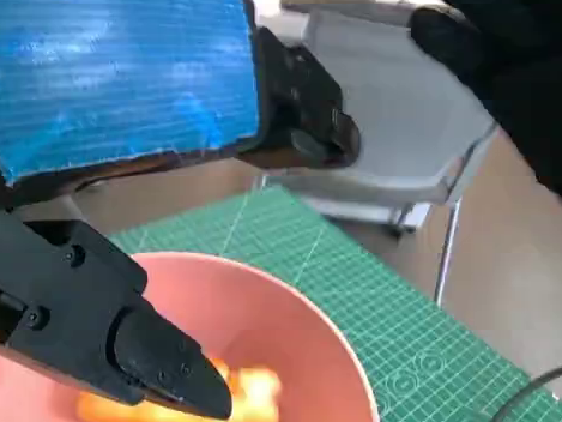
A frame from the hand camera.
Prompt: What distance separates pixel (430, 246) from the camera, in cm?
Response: roughly 177.1 cm

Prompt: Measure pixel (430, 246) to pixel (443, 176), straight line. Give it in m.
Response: roughly 0.645 m

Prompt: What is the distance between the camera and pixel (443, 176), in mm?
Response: roughly 1183 mm

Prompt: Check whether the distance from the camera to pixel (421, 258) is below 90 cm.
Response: no

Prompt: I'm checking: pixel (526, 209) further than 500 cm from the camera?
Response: no

